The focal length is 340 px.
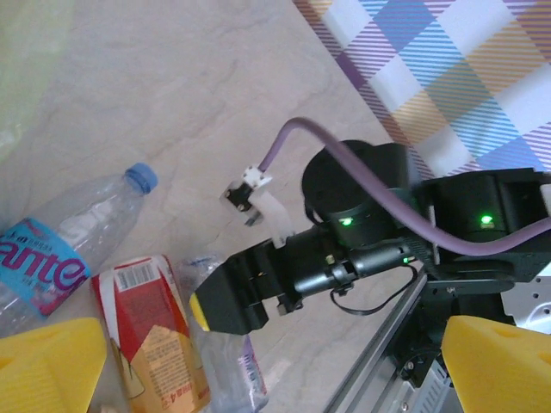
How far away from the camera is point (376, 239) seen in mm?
232

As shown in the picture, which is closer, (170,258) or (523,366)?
(523,366)

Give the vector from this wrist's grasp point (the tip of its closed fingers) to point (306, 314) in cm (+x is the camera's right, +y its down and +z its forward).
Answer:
(4.4, 10.0, 33.6)

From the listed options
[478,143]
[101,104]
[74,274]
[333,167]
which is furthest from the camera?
[478,143]

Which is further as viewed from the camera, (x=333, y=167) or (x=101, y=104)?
(x=101, y=104)

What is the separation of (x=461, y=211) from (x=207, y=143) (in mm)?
319

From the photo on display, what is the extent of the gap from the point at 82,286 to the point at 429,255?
30.1 cm

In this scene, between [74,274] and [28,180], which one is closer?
[74,274]

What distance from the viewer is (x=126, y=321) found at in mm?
269

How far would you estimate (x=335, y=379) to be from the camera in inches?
16.30

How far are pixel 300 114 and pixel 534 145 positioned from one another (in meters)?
0.424

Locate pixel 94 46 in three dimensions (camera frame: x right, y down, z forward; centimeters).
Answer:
(-22.1, -20.3, 42.0)

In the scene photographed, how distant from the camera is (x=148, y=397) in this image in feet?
0.854

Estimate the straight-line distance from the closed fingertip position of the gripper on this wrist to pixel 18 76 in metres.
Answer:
0.127

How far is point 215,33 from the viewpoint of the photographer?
541mm

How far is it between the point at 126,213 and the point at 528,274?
332 mm

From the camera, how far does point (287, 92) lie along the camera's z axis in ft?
1.884

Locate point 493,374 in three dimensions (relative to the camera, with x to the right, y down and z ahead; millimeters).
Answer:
(49, 36, 73)

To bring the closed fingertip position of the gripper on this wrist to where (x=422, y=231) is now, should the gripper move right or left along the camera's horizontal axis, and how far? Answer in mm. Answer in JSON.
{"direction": "right", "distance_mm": 81}

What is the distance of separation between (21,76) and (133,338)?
21.0cm

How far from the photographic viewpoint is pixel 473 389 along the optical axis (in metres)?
0.080

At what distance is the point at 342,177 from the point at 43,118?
32.9cm

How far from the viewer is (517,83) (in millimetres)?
574

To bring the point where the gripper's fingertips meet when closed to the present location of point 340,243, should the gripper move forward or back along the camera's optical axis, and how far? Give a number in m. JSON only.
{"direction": "forward", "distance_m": 0.155}

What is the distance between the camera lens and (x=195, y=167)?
42.8cm

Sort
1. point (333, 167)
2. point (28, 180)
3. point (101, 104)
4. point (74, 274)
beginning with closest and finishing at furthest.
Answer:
point (333, 167)
point (74, 274)
point (28, 180)
point (101, 104)

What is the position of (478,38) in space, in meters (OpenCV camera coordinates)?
(0.362, -0.295, 0.582)
